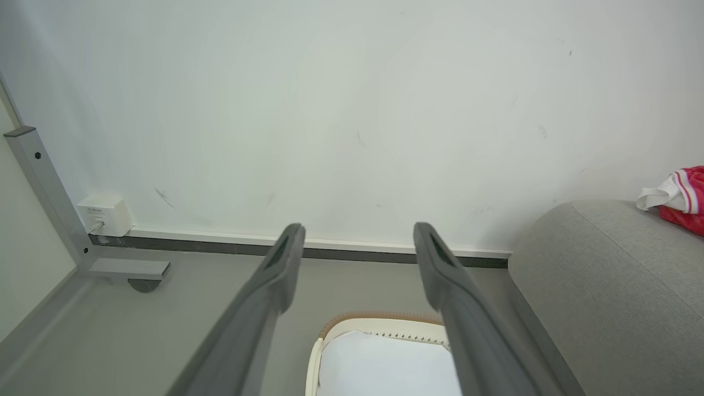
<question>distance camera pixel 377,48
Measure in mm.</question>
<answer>512</answer>
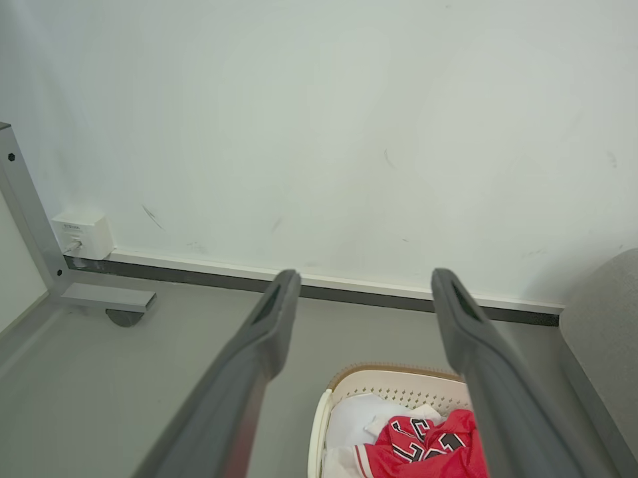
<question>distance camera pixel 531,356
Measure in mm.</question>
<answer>680</answer>
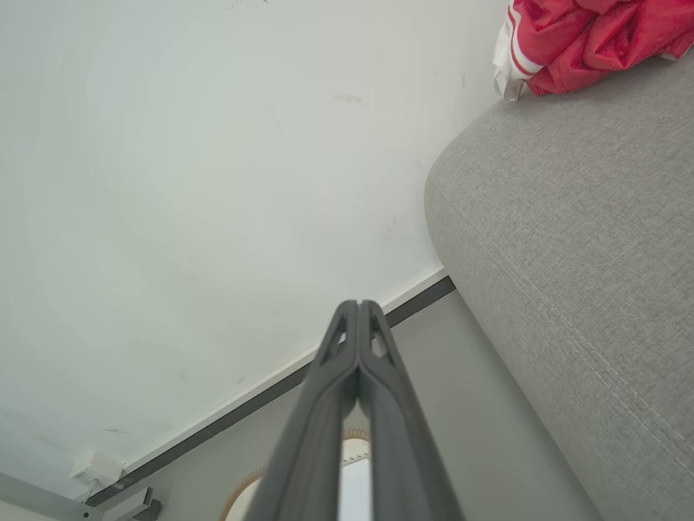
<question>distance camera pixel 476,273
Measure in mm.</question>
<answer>317</answer>
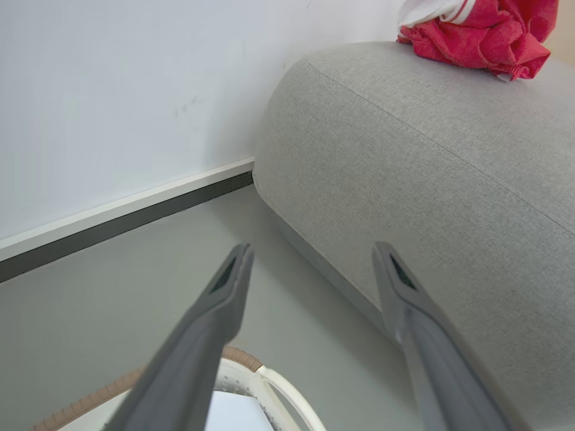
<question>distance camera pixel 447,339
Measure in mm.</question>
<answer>61</answer>
